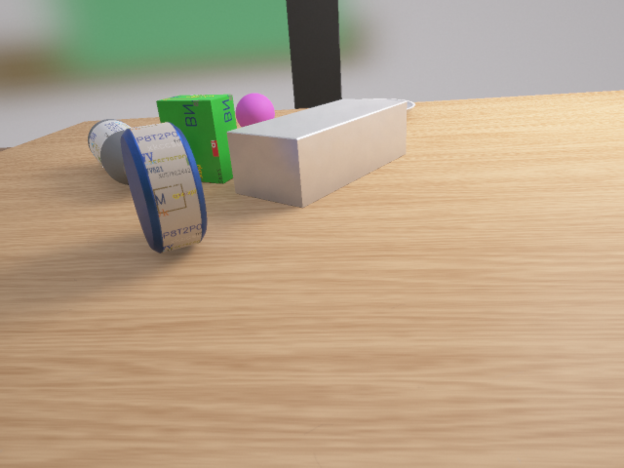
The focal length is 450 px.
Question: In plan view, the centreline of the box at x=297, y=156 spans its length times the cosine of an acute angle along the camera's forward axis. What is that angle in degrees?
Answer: 39°

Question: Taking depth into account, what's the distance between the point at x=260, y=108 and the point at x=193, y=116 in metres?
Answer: 0.215 m

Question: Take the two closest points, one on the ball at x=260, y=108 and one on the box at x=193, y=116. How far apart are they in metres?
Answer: 0.161 m

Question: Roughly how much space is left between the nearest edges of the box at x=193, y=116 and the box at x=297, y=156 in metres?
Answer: 0.033 m

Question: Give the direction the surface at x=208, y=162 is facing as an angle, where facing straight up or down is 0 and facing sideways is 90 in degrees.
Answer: 90°

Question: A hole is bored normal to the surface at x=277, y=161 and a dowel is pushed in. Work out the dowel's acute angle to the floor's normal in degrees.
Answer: 90°

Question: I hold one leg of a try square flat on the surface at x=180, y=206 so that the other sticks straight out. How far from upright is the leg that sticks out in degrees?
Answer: 90°

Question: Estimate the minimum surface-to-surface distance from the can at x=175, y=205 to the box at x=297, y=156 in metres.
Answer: 0.068 m

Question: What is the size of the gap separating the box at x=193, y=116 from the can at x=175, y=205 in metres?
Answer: 0.095 m

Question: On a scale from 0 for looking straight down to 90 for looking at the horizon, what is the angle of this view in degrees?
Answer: 66°

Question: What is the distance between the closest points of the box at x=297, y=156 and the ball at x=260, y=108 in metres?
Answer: 0.148 m

